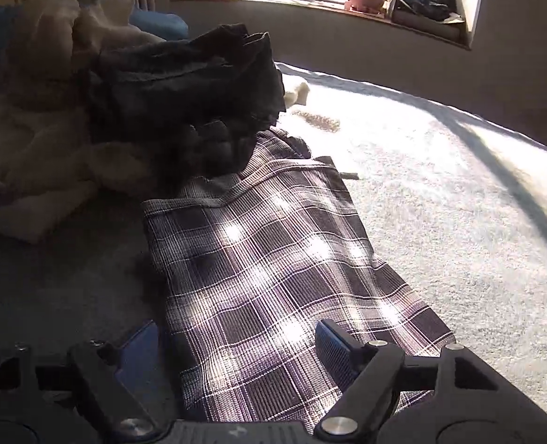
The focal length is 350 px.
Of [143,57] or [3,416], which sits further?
[143,57]

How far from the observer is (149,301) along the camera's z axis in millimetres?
275

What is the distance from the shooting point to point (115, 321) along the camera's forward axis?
0.254 meters

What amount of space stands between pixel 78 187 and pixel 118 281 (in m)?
0.144

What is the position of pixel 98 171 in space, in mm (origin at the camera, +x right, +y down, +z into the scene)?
(-194, -59, 353)

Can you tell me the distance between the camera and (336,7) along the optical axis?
1473 mm

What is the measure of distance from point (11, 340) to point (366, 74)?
1574 millimetres

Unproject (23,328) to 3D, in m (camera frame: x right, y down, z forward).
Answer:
(-0.212, 0.089, 0.232)

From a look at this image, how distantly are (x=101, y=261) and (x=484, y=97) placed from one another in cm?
163.4

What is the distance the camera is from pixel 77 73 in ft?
1.265

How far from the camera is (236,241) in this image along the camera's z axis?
30.4cm

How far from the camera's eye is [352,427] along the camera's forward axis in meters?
0.056

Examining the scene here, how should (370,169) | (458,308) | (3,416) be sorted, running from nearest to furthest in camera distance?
(3,416) → (458,308) → (370,169)

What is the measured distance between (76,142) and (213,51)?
0.234 m

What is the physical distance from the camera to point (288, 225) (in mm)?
301

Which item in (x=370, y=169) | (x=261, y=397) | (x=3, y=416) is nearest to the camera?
(x=3, y=416)

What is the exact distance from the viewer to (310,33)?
4.596 feet

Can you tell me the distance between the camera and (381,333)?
0.258m

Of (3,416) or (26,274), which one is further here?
(26,274)

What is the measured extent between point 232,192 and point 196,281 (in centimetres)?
11.6

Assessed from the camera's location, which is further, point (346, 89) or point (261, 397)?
point (346, 89)

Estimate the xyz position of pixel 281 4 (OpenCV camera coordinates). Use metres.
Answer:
(0.059, -0.975, 1.353)

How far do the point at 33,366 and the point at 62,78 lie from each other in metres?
0.457
